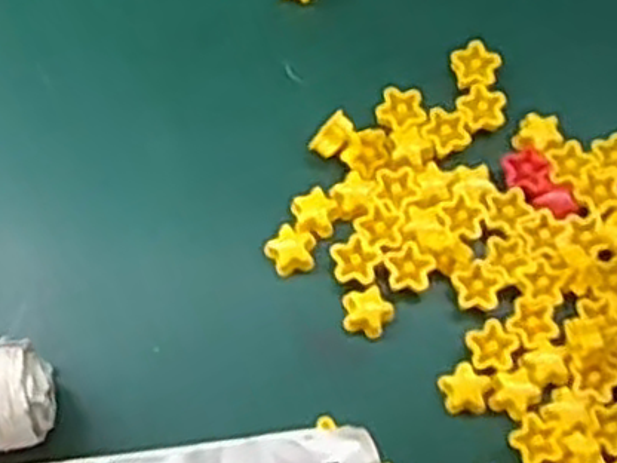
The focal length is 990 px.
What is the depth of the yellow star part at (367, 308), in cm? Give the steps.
Opposite edges: (372, 285), (372, 339)
Real size ~ 2.9 cm
Size in the image = 339 - 285 = 54 px
Distance from the camera = focal length * real size / size in the image = 990 * 2.9 / 54 = 53.2 cm
